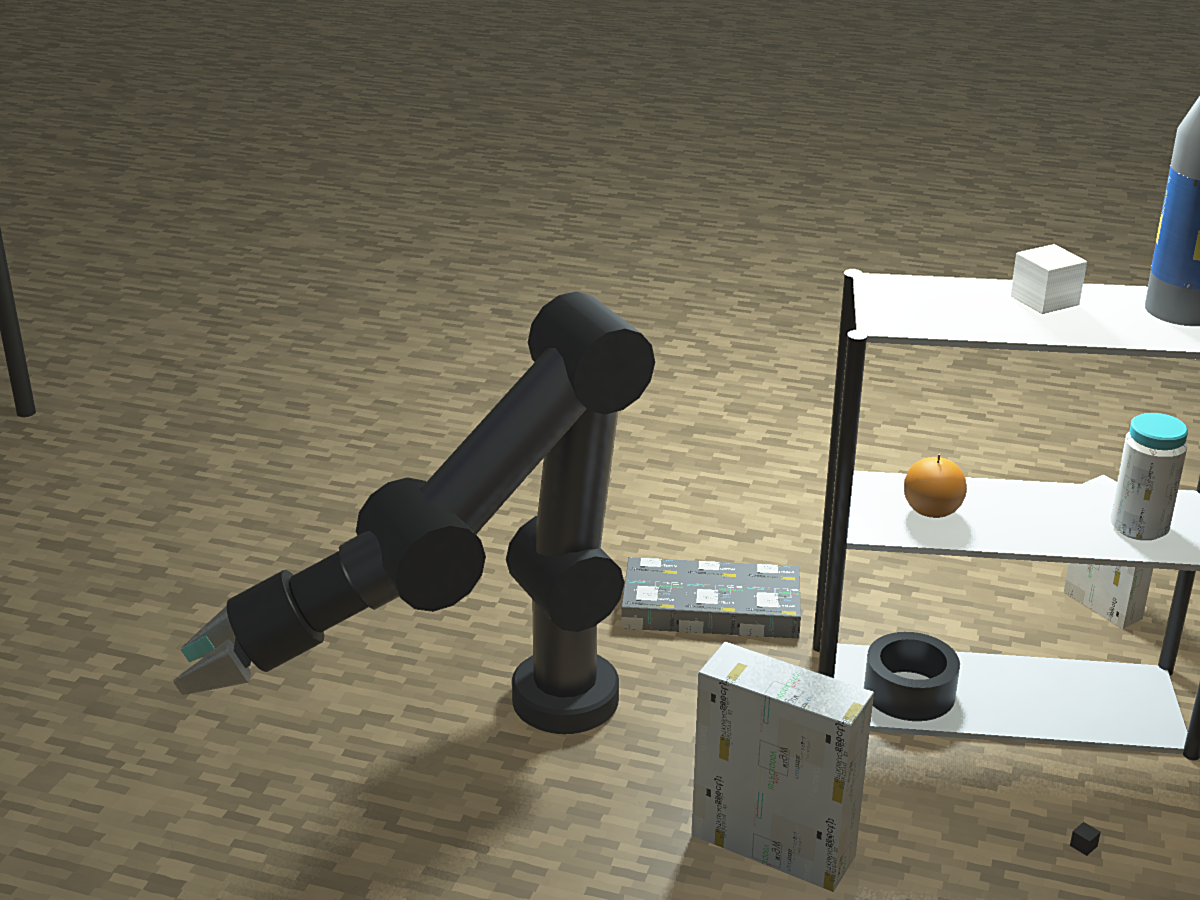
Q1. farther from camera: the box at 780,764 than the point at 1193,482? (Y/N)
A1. N

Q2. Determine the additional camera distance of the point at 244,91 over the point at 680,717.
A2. 6.6 ft

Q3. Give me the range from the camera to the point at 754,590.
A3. 6.6 ft

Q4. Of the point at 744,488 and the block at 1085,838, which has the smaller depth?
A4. The block at 1085,838

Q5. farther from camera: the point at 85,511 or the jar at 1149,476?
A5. The point at 85,511

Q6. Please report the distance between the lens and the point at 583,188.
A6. 10.9 ft

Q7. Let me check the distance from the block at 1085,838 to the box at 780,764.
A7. 1.1 ft

